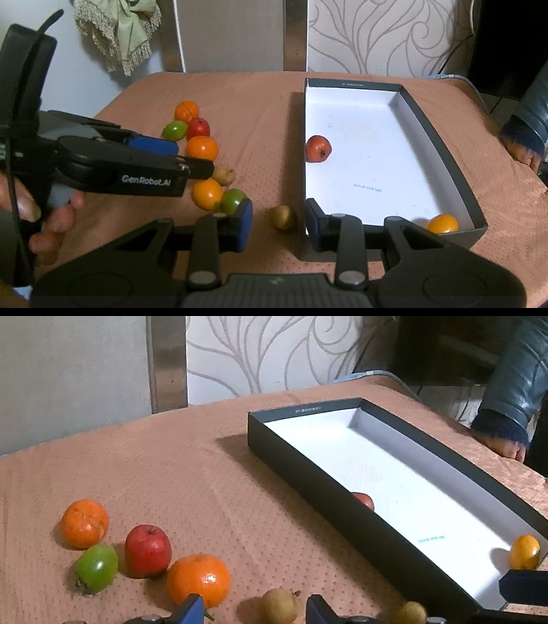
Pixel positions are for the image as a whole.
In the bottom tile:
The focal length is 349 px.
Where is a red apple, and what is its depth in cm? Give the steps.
Pixel: (147, 551)
Edge pixels: (146, 524), (149, 577)
Span in the image = sqrt((149 - 146)^2 + (577 - 524)^2) = 53 px
Actual span ≈ 3.6 cm
Distance from the camera = focal length * actual span / span in the image = 349 * 3.6 / 53 = 23.7 cm
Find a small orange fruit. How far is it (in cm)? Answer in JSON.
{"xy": [524, 551], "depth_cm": 23.7}
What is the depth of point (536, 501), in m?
0.350
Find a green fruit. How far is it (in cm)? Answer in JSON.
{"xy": [96, 568], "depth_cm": 20.9}
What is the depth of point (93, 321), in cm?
39.0
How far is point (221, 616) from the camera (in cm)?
21.3
